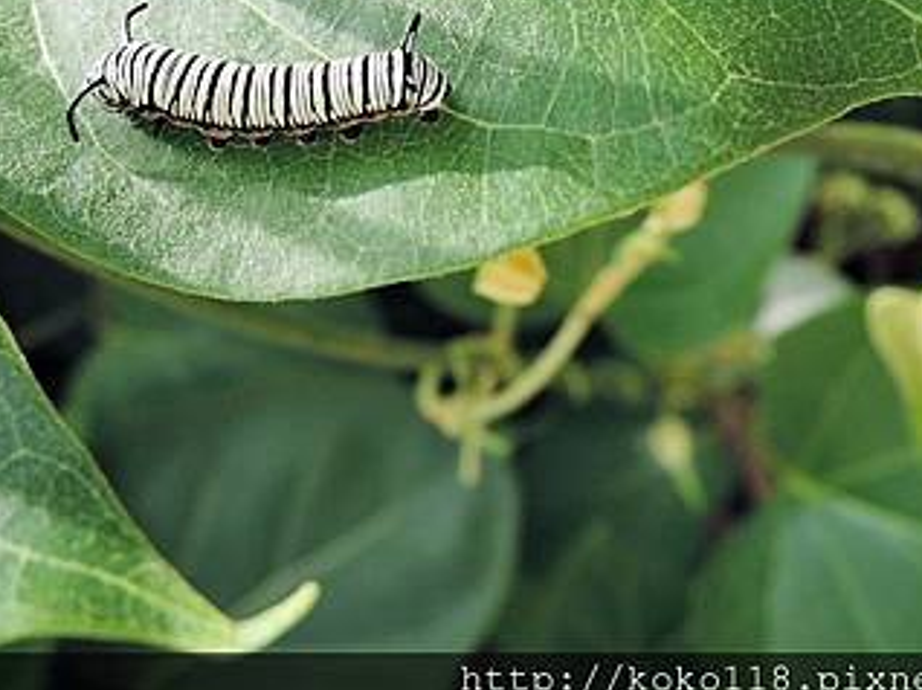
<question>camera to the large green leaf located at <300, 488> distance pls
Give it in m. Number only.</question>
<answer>0.313</answer>
